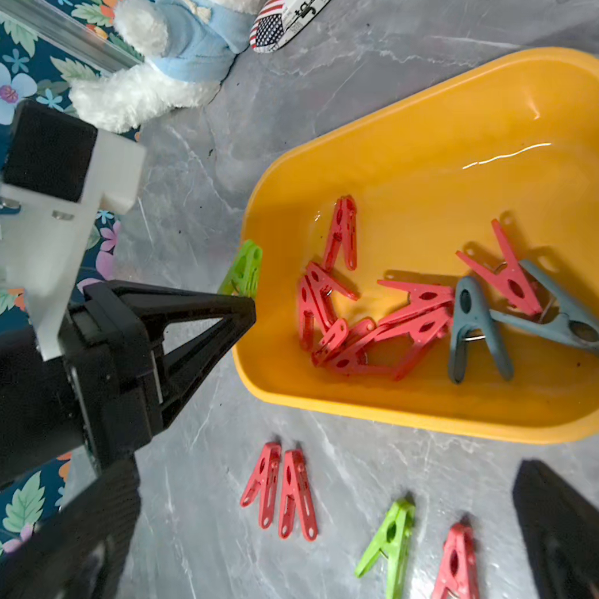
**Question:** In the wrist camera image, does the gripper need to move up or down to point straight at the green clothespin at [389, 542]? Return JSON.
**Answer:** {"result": "down"}

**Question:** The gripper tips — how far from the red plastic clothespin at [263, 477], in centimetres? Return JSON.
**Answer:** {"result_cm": 23.7}

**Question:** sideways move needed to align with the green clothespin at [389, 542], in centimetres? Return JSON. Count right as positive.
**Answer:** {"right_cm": 4.4}

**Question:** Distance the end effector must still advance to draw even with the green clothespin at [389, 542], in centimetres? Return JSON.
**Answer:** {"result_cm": 7.5}

